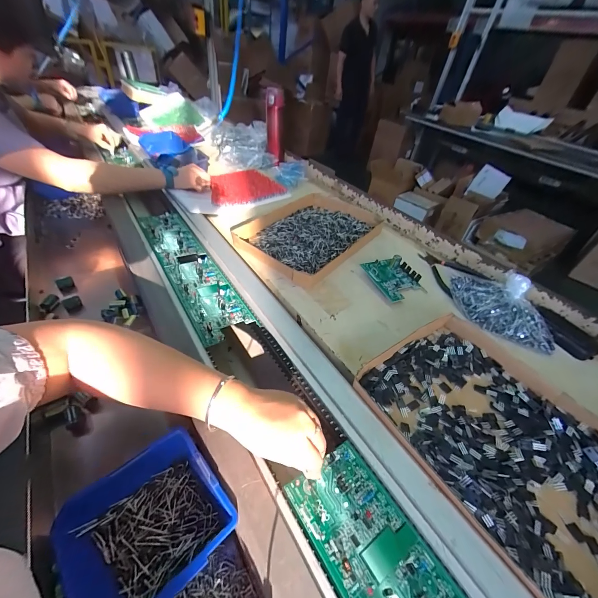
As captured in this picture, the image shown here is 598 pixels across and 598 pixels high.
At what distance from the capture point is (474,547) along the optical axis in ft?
0.881

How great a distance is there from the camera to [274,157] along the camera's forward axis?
1032 mm

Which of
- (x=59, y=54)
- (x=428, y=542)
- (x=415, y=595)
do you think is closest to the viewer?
(x=415, y=595)

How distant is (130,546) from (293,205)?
71.5 cm

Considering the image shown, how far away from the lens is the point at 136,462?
0.293 m

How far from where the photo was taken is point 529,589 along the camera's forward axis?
24.8 centimetres

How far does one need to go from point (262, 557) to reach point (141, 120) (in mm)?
1955

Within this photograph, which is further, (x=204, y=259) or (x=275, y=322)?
(x=204, y=259)

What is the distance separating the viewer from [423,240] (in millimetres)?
704

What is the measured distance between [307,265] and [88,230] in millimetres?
598

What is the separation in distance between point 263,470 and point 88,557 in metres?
0.170

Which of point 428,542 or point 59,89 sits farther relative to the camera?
point 59,89

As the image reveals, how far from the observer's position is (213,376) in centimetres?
30.4

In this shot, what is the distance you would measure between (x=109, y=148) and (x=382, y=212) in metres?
0.973

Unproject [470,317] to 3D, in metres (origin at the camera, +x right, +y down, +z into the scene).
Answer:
(0.310, 0.033, 0.511)

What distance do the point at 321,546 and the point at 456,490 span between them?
6.08 inches

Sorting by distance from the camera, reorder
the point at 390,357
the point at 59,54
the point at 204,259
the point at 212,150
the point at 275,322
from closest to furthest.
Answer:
the point at 390,357, the point at 275,322, the point at 204,259, the point at 59,54, the point at 212,150

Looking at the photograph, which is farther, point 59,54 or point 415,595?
point 59,54

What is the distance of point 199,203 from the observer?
768mm

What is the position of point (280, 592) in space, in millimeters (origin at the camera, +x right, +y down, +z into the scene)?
(-15, 239, 230)

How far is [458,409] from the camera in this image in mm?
381

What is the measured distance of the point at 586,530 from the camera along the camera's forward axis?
30.1cm

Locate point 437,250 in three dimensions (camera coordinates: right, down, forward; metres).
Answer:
(0.335, -0.116, 0.682)
